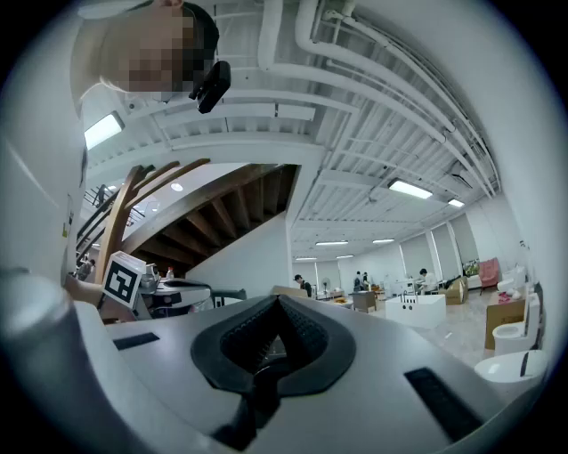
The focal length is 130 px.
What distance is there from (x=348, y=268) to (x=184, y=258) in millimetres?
5702

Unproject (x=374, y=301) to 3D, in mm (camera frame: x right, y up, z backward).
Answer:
(3116, -2556, -3778)

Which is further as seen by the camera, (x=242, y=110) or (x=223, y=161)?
(x=223, y=161)

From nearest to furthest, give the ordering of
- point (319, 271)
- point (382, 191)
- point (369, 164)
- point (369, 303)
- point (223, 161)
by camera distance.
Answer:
1. point (223, 161)
2. point (369, 164)
3. point (382, 191)
4. point (369, 303)
5. point (319, 271)

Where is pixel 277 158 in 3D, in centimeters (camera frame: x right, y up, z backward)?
(-6.5, 67.1, -123.9)

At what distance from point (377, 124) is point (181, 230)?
233.7cm

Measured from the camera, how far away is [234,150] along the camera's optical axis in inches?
43.17

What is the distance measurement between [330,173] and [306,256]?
144.17 inches

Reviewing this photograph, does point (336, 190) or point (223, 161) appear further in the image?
point (336, 190)

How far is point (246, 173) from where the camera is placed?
120.7 cm

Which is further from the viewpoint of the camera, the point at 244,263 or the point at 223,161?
the point at 244,263

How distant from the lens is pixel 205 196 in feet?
3.48

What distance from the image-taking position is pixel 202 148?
3.286ft

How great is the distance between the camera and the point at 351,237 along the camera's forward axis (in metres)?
4.36

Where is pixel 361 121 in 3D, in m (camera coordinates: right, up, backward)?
(0.770, 1.054, -1.033)

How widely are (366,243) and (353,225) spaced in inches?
65.70

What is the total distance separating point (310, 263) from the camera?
5.16m

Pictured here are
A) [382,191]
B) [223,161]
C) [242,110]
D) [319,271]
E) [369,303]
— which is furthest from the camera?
[319,271]

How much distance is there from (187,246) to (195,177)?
2.601ft

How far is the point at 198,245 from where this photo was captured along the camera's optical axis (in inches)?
63.65

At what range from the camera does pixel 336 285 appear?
4.94 m

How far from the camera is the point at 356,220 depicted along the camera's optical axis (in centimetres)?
331.1

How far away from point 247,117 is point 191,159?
67.4 centimetres
